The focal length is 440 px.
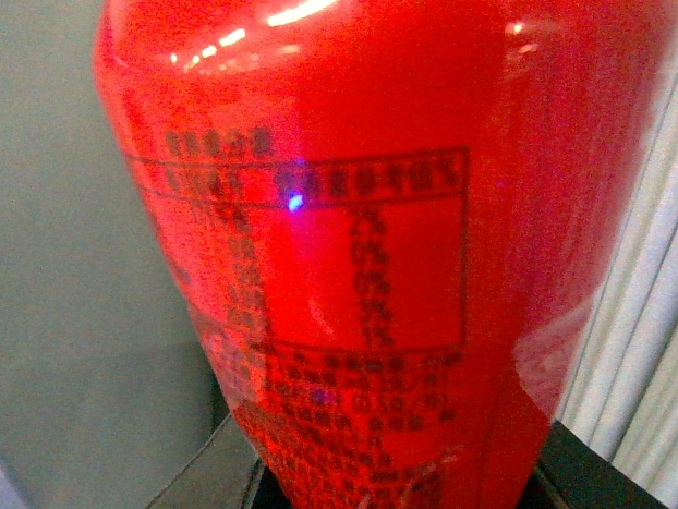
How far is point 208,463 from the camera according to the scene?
0.217 feet

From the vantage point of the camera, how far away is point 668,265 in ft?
1.160

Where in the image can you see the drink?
(319, 241)

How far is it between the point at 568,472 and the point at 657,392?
1.382 ft

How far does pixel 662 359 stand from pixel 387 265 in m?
0.442

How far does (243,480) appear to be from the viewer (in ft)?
0.209

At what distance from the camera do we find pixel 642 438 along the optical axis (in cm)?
40.8

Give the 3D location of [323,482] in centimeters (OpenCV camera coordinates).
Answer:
(-0.2, 3.3, 6.2)

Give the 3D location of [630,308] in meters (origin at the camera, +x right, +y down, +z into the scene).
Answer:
(0.267, 0.050, 0.392)

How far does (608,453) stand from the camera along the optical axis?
17.77 inches

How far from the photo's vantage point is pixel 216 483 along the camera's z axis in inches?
2.47

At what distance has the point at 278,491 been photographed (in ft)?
0.228

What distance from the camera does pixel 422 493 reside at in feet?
0.202
